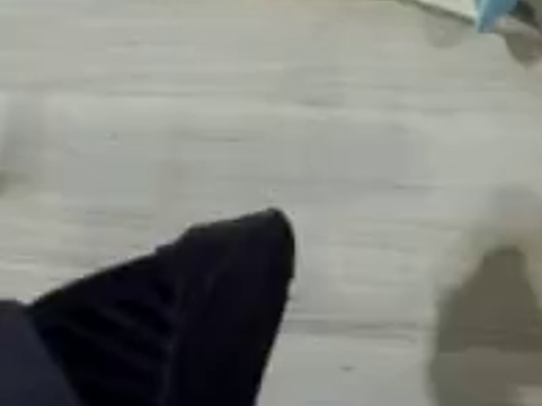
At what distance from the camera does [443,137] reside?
1.308ft

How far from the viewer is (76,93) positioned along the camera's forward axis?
44.6cm

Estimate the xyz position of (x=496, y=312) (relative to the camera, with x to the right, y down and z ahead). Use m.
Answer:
(0.085, 0.043, 0.384)

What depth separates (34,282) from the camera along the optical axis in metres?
0.442

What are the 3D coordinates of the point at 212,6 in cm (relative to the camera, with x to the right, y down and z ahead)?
(-2.3, -8.1, 43.4)

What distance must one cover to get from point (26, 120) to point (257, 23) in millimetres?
102

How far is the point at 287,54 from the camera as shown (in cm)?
42.2

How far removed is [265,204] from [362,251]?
44 millimetres

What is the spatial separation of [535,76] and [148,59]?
0.521 feet

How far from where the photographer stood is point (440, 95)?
40.1 cm

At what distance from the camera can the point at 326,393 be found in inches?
15.73

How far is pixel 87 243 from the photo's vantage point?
1.431ft

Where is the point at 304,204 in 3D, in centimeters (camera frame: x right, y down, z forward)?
(1.4, 0.1, 41.2)

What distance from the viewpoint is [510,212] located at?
1.270 feet

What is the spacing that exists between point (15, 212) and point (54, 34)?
0.246 ft

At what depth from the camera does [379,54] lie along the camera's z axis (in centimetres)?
41.1
